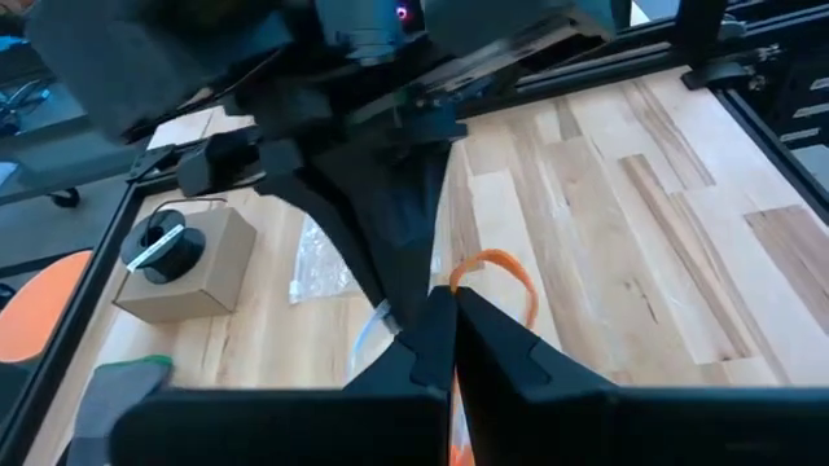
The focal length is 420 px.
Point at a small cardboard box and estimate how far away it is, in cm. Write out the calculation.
Pixel: (200, 295)
Edge pixels: (150, 323), (249, 224)
Apparent size = sqrt((249 - 150)**2 + (323 - 224)**2) = 140 px
Real size ~ 14.3 cm
Depth = focal length * real size / apparent size = 420 * 14.3 / 140 = 42.9 cm
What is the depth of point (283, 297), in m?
0.425
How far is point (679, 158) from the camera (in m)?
0.406
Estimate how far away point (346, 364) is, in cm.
36.6
